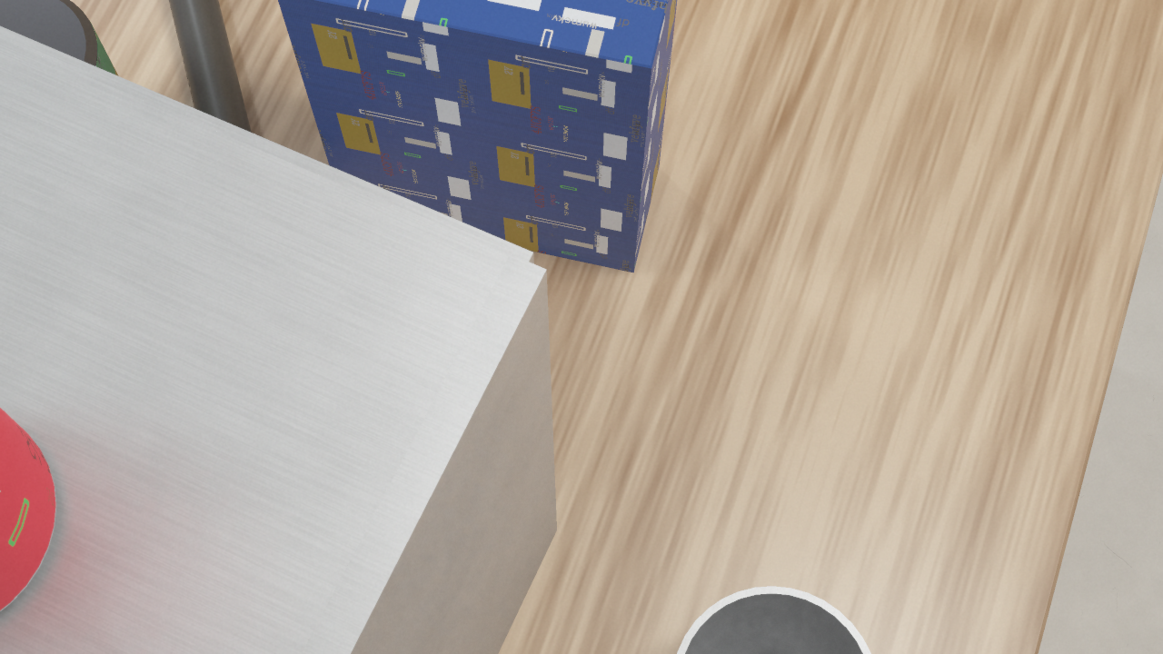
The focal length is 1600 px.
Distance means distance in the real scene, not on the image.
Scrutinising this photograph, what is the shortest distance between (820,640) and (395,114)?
291 mm

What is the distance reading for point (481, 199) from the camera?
759mm

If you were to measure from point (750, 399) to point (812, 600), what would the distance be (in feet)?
0.467

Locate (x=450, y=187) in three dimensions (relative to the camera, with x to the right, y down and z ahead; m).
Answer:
(-0.062, -0.066, 0.755)

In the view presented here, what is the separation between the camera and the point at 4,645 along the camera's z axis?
1.392 ft

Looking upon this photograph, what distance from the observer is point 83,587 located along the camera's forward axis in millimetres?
430

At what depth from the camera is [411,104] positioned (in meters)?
0.686

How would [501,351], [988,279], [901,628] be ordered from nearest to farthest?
[501,351]
[901,628]
[988,279]

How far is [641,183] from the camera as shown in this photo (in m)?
0.707

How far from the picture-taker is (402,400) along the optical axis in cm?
45.0

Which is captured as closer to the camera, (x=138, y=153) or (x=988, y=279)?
(x=138, y=153)

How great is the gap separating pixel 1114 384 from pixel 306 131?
95.3 cm

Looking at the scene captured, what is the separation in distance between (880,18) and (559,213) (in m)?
0.226

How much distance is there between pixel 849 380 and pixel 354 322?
37.7 cm

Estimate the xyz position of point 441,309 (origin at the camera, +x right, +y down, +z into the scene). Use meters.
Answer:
(-0.040, -0.005, 0.460)

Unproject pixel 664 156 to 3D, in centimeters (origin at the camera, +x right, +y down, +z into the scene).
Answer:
(4.3, -8.8, 82.3)

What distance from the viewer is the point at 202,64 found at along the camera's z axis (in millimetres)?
812

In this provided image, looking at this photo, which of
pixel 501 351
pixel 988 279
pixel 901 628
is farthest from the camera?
pixel 988 279

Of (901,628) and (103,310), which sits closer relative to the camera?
(103,310)

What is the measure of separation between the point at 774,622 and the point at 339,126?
292 mm

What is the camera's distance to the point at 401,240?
1.534ft

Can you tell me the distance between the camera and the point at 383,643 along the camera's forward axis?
0.461 m
